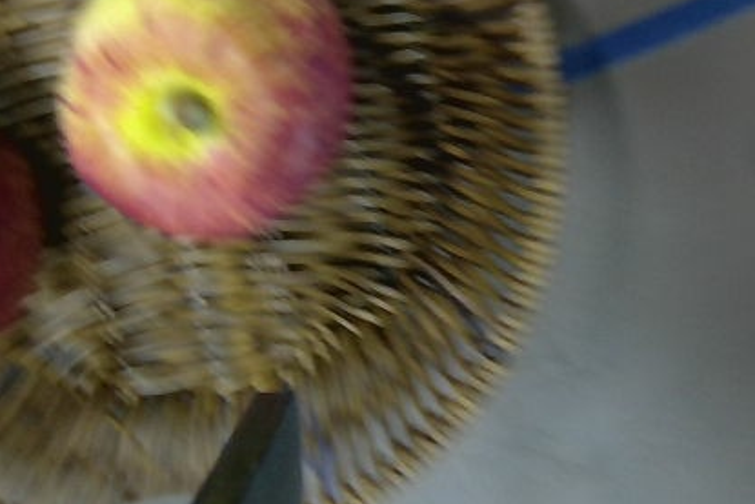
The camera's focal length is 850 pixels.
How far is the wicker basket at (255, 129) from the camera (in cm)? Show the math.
True span ≈ 17.1 cm
Edge pixels: (4, 129), (561, 129)
Span in the image = 561 - 4 = 557 px
Depth = focal length · true span / span in the image = 850 · 17.1 / 557 = 26.1 cm
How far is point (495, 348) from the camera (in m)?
0.244
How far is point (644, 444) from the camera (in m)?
0.286
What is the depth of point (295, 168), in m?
0.216
